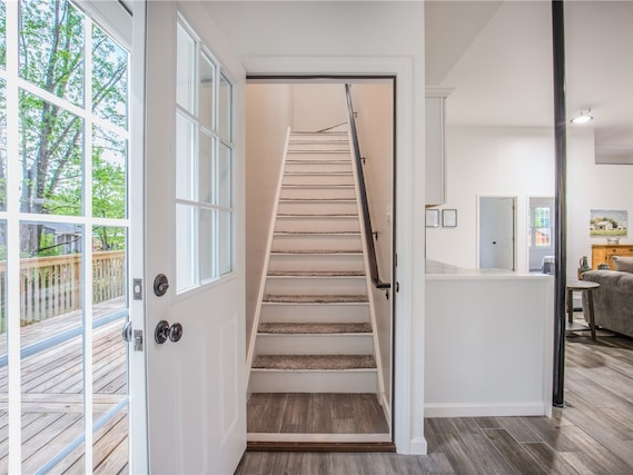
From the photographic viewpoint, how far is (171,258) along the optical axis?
1.18 metres

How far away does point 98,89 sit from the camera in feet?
5.97

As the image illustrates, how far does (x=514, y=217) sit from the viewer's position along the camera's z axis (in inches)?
251

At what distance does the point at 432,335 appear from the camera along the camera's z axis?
2343 mm

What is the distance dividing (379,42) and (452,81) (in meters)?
3.00

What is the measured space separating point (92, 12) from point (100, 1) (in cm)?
6

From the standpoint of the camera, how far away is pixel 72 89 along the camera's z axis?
5.31 feet

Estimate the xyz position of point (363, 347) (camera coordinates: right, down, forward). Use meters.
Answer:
(0.38, 0.89, 2.80)

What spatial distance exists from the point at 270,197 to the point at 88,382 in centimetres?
238

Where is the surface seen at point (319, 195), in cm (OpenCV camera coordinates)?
(5, -53, 439)

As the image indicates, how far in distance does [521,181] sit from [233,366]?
636cm

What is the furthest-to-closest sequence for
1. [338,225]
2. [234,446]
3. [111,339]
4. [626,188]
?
[626,188], [338,225], [111,339], [234,446]

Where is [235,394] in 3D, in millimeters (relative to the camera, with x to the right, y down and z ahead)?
(-407, 792, 1777)

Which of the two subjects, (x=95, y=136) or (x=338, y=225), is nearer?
(x=95, y=136)

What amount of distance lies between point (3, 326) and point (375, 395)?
2.21 metres

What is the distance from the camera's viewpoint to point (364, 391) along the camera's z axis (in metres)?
2.62

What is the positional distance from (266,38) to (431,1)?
1027 mm

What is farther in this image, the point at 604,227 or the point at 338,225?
the point at 604,227

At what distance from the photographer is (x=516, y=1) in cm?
275

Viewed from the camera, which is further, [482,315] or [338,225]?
[338,225]

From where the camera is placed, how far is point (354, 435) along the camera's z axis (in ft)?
6.84

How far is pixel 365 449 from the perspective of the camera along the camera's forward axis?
6.46 ft

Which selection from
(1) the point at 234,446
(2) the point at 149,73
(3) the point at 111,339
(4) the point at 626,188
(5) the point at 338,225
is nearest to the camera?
(2) the point at 149,73
